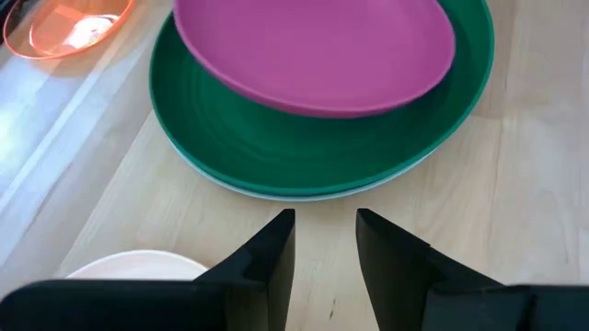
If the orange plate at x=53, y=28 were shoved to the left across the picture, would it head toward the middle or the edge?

the edge

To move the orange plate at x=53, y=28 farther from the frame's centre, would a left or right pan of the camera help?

right

